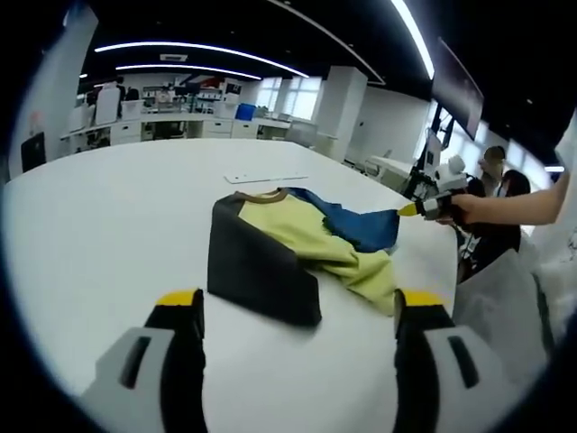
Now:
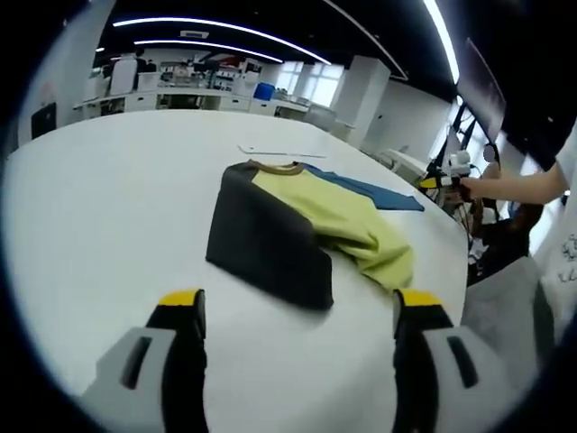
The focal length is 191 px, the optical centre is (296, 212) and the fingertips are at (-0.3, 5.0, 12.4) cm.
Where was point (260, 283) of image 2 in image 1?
[254, 307]
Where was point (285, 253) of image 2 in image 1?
[274, 280]
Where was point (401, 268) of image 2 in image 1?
[382, 281]
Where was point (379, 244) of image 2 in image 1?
[359, 262]
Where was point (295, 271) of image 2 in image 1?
[284, 295]
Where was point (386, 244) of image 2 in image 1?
[365, 260]
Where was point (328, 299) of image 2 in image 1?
[317, 316]
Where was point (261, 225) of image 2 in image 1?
[250, 254]
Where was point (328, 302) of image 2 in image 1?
[317, 318]
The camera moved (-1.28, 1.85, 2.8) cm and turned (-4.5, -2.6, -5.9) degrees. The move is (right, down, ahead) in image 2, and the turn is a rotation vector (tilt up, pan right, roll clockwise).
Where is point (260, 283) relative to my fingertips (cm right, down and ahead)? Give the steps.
Match in image 1: (254, 307)
Lens distortion: too large to triangulate
Estimated depth ≈ 18.0 cm
Right of the camera ≈ -3.7 cm
Down from the camera ≈ 7.1 cm
From the fingertips = (right, down, depth) − fingertips = (-3.7, 7.1, 18.0) − (-0.3, 5.0, 12.4) = (-3.4, 2.1, 5.6) cm
Is that point where the fingertips would close? no
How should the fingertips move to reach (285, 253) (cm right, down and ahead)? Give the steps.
Match in image 1: (274, 280)
Lens distortion: small
Corrected for the turn = (274, 280) rotated by (4.5, 2.6, 5.9) degrees = (277, 261)
Parallax in x = 277 − 285 = -8 px, too small to triangulate
Estimated depth ≈ 18.6 cm
Right of the camera ≈ -1.2 cm
Down from the camera ≈ 4.1 cm
From the fingertips = (right, down, depth) − fingertips = (-1.2, 4.1, 18.6) − (-0.3, 5.0, 12.4) = (-0.9, -0.9, 6.2) cm
Is that point where the fingertips would close? no
